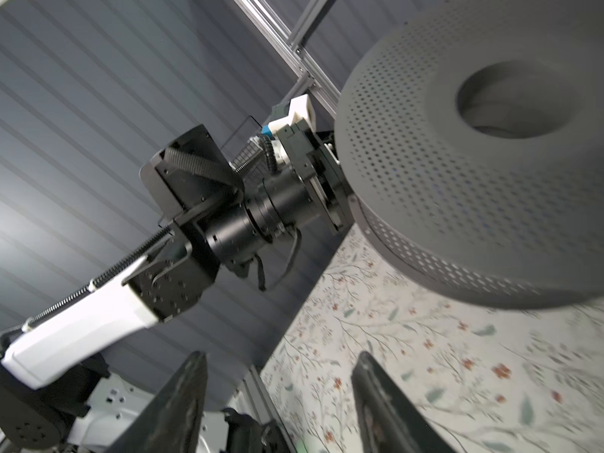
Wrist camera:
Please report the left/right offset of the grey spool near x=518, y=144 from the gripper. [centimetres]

The lateral shift required before the jaws line up with the grey spool near x=518, y=144 is 12.4 cm right.

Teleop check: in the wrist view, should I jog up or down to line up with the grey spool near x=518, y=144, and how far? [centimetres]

In the gripper's frame, the grey spool near x=518, y=144 sits relative to its pointing line, up or down, at 6.2 cm up.

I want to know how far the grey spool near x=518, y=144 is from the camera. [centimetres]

In camera coordinates, the grey spool near x=518, y=144 has a depth of 13.0 cm.

